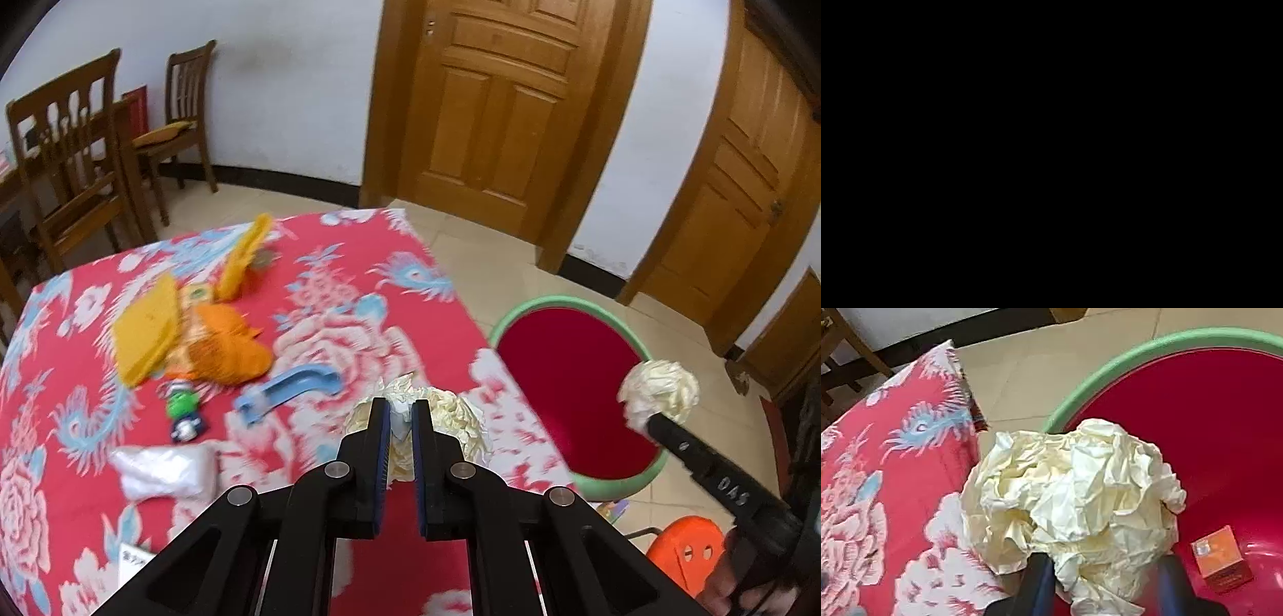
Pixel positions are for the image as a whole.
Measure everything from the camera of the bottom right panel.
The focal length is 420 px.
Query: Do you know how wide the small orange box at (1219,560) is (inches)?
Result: 1.8in
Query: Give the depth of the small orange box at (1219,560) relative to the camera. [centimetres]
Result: 40.1cm
